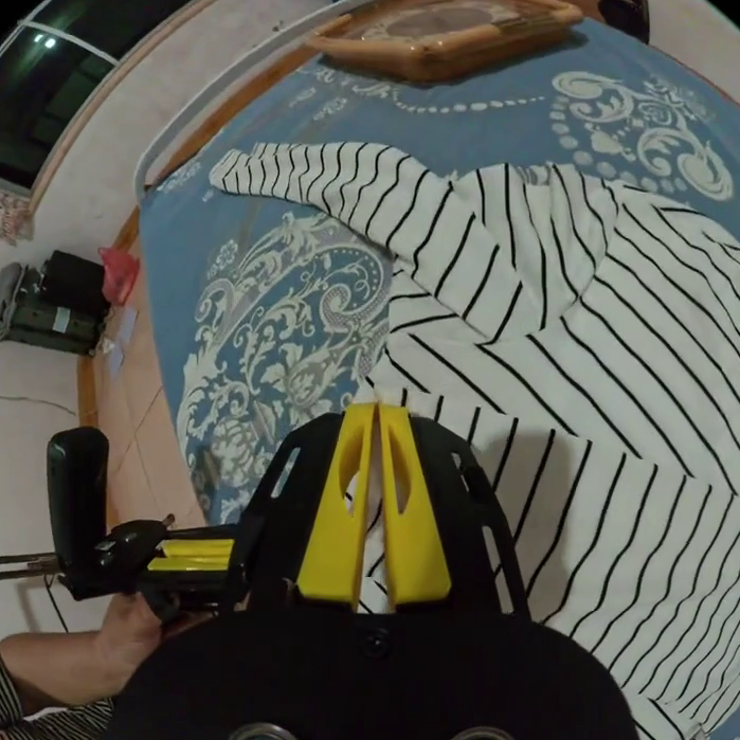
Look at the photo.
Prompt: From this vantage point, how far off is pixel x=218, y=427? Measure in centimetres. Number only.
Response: 41.6

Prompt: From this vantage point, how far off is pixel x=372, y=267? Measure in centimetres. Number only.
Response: 37.8

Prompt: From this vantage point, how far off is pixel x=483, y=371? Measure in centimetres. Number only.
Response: 28.9

